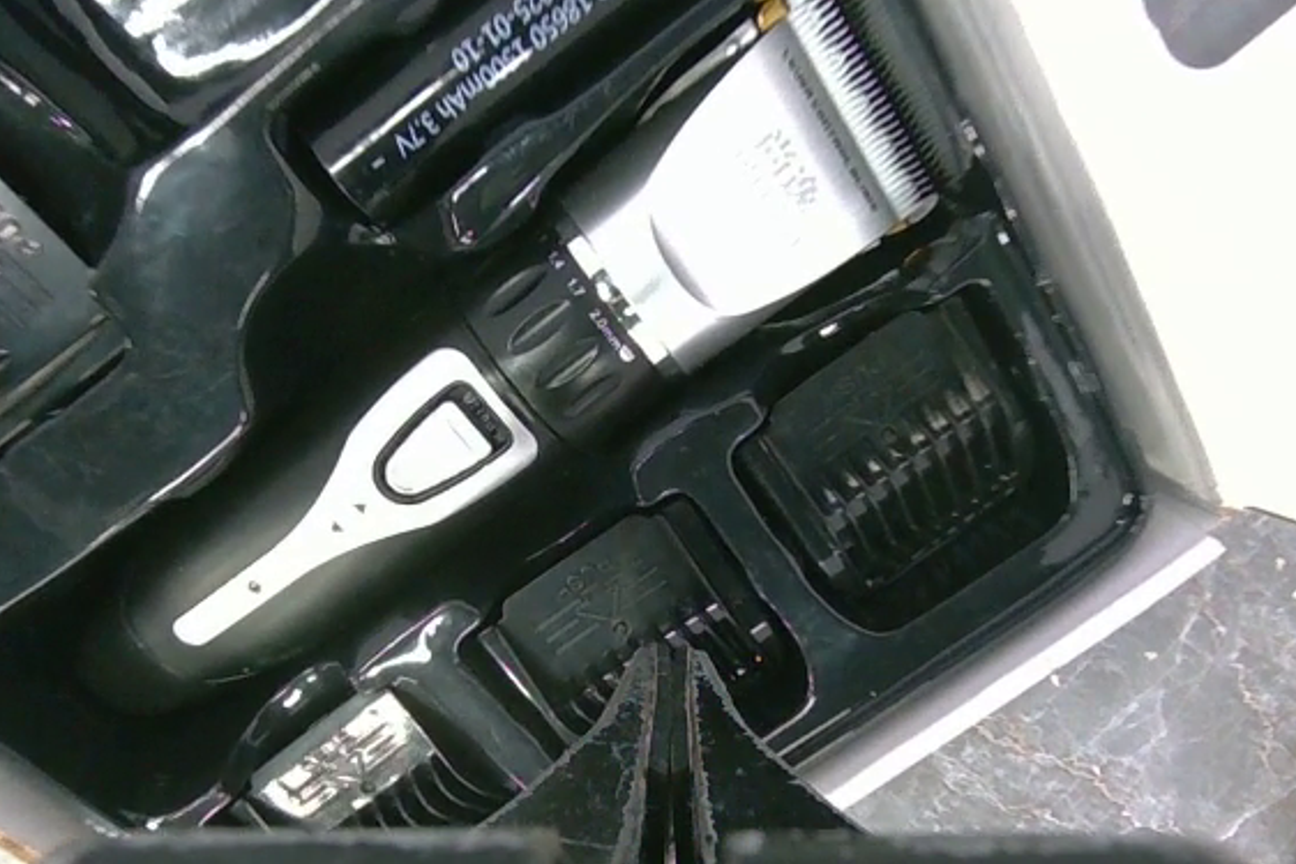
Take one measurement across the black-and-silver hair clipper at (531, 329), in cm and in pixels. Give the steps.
Real size: about 17.6 cm
Edge pixels: (83, 650), (886, 76)
Size in pixels = sqrt((886 - 83)^2 + (650 - 76)^2) = 987 px
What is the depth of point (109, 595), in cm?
16.2
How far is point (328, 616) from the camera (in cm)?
16.4
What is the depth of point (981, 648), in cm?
17.2
